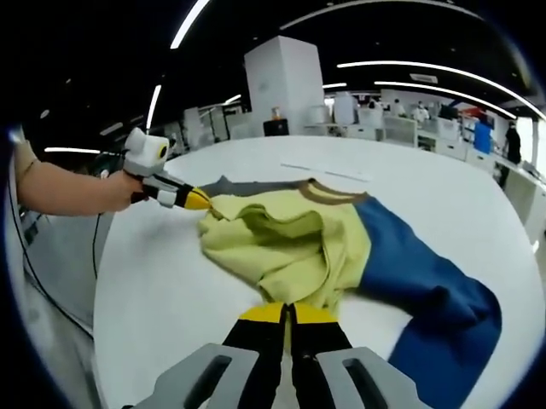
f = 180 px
[request] Given 80 mm, is the blue sleeve @ (426,290) nearer the camera than that?
A: No
B: Yes
[reply] A: No
[request] Which is nearer to us in this shot, pixel (255,122) or the table @ (153,290)?
A: the table @ (153,290)
B: pixel (255,122)
[reply] A: the table @ (153,290)
[request] If I'm looking through this camera, how far away is pixel (269,108)?
A: 2734 mm
B: 1326 mm
[reply] A: 2734 mm
[request] Quick one: how much further out is pixel (248,152) than pixel (242,227)?
A: 641 mm
B: 409 mm
[reply] A: 641 mm
